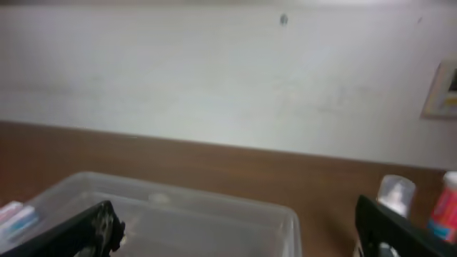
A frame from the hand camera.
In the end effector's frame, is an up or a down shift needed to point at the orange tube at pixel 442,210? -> Down.
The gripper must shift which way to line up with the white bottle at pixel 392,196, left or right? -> Right.
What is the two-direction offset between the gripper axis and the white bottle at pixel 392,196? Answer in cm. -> Right 19.0 centimeters and down 11.1 centimeters.
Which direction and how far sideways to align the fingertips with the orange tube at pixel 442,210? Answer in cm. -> Right 27.8 centimeters.
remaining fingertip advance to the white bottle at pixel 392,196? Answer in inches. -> Approx. 5.4 inches.
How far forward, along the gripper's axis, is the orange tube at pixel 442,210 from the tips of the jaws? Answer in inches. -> Approx. 6.2 inches.
